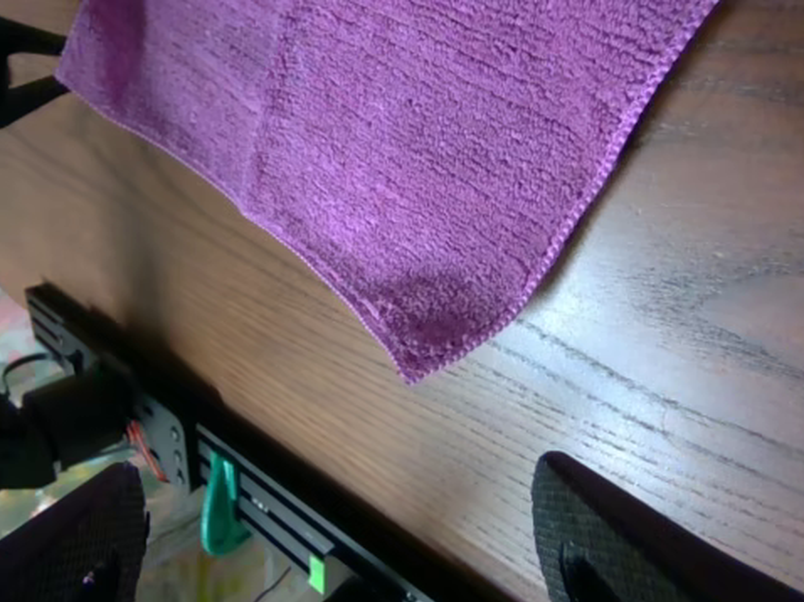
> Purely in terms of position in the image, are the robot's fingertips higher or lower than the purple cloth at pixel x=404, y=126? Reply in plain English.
In the image, the robot's fingertips appear lower than the purple cloth at pixel x=404, y=126.
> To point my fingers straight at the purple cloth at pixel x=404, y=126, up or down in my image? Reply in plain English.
Shift up.
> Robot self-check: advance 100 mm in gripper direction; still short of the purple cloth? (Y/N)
Y.
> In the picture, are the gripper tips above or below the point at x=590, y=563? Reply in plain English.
The gripper tips appear above the point at x=590, y=563 in the picture.
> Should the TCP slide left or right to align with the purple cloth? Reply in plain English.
My answer: right.
